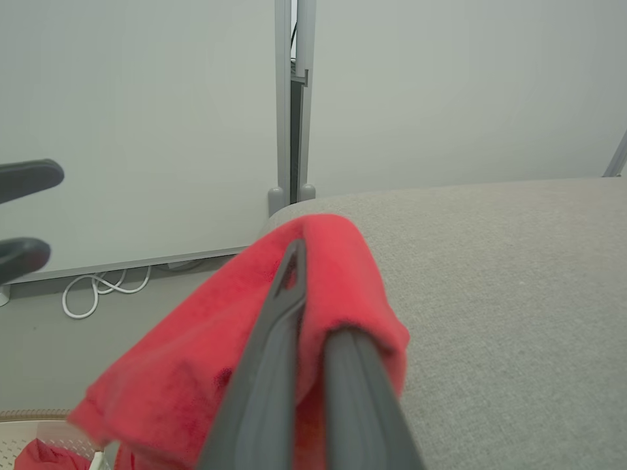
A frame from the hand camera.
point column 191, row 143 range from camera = 26.2 in
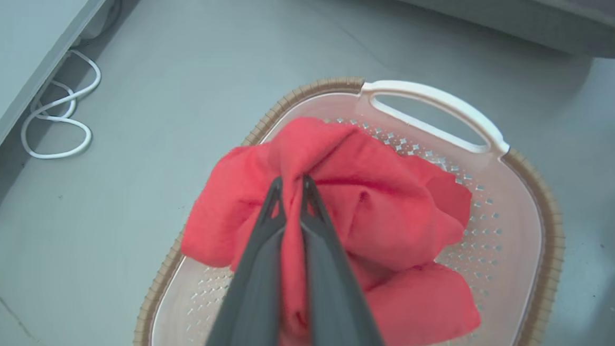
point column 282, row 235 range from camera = 3.0 in
